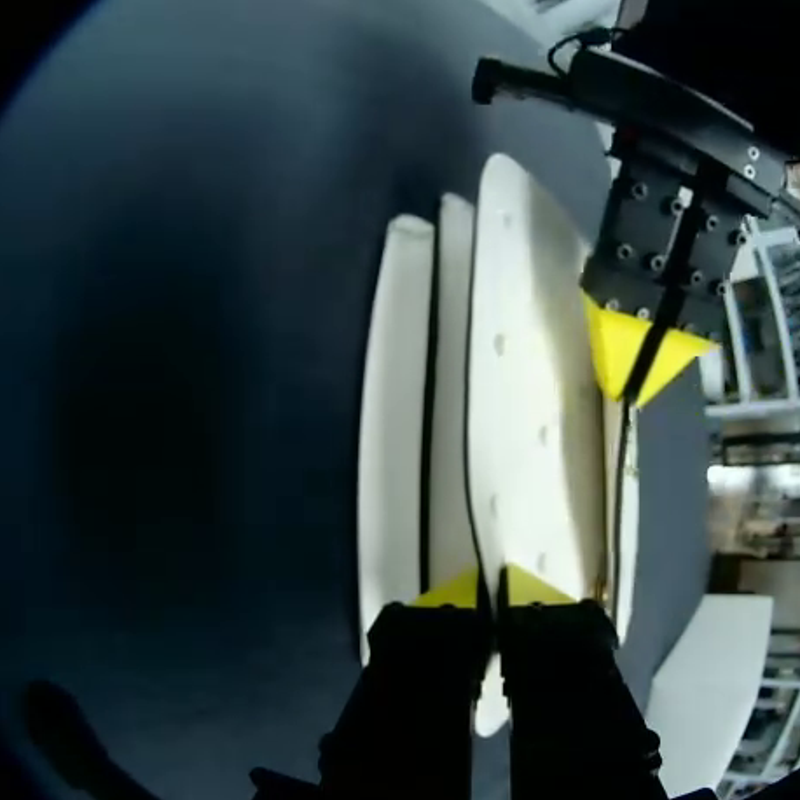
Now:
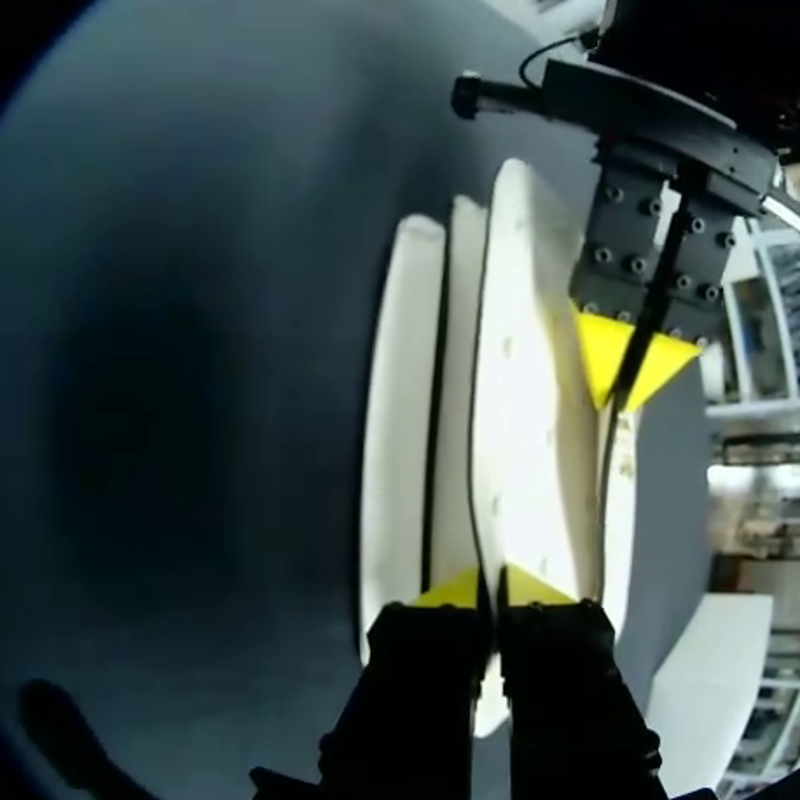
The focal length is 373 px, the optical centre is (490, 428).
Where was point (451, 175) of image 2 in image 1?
[443, 173]
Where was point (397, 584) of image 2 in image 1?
[396, 583]
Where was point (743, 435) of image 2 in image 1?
[743, 435]
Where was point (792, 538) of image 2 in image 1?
[792, 538]
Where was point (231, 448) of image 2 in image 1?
[226, 450]
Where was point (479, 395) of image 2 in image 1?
[474, 396]
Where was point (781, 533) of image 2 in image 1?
[781, 533]
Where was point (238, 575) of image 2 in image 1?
[234, 577]
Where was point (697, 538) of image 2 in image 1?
[697, 538]
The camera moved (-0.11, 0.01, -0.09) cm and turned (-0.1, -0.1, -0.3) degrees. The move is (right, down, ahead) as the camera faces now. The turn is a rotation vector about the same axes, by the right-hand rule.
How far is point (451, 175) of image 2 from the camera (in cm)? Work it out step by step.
In image 1: (443, 173)
Lens distortion: too large to triangulate
Depth ≈ 17.6 cm
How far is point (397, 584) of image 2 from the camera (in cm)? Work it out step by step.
In image 1: (396, 583)
Lens distortion: too large to triangulate
Depth ≈ 13.0 cm
